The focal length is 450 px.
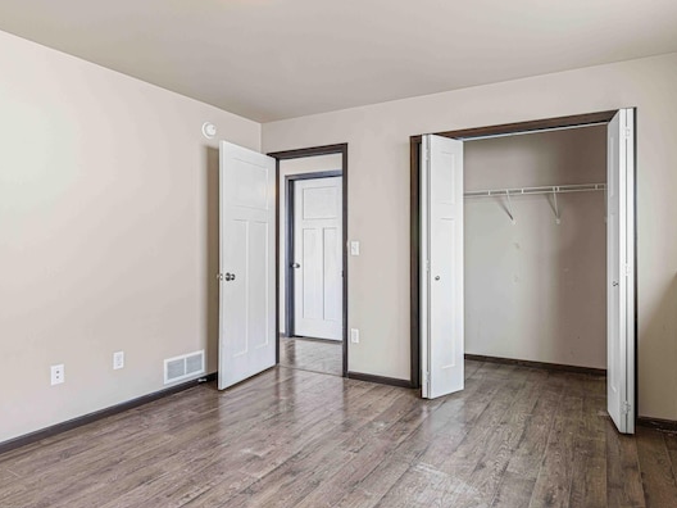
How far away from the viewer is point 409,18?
2.38 metres

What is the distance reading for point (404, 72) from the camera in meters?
3.14

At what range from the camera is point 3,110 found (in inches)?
104

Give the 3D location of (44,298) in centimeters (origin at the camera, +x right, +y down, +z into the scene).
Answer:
(-180, 27, 285)

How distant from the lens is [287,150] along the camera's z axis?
437 cm

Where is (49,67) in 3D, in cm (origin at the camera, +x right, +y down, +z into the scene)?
(-178, -115, 287)

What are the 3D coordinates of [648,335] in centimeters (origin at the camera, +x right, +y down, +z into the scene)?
(201, 53, 278)

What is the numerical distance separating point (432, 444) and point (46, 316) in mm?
2480

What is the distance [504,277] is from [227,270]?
2645 millimetres

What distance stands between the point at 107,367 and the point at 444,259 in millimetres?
2566

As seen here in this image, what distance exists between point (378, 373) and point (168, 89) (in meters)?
2.89

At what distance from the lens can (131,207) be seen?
3343 mm

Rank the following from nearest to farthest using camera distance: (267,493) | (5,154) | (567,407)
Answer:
(267,493), (5,154), (567,407)

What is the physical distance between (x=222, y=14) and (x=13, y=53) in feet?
4.31

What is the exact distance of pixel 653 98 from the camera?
2.79 meters

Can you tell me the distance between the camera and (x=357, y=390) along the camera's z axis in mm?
3667

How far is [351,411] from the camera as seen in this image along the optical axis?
3.20 metres

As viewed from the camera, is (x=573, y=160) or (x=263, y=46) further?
(x=573, y=160)

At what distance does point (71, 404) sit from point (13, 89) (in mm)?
1954

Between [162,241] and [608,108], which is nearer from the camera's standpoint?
[608,108]

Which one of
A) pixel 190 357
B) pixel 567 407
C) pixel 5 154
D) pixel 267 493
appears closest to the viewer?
pixel 267 493

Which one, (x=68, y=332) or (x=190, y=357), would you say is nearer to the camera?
(x=68, y=332)

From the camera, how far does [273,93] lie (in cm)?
358
